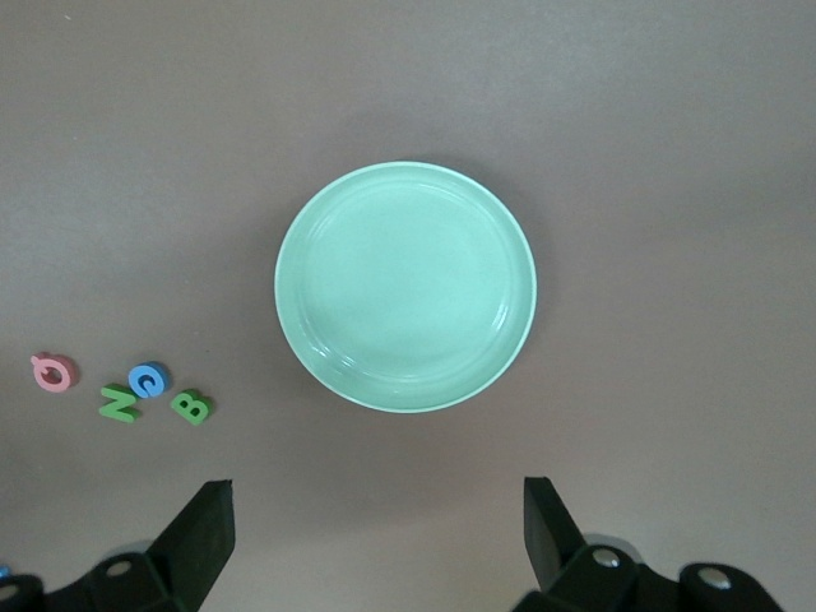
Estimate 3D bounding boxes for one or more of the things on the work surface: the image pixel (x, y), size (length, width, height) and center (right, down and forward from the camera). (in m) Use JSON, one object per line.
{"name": "mint green plate", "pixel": [403, 287], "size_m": [0.193, 0.193, 0.023], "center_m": [-0.002, -0.011, 0.389]}

